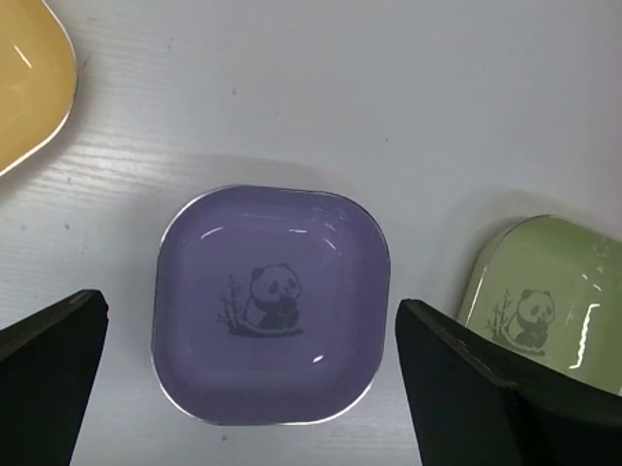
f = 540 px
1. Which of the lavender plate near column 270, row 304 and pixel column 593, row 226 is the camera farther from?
pixel column 593, row 226
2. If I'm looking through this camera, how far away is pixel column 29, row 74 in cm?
~30 cm
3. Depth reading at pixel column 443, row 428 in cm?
~11 cm
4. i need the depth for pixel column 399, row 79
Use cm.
~37 cm
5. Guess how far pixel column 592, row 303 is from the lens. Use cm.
~42 cm
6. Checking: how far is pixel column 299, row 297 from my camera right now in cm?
~36 cm
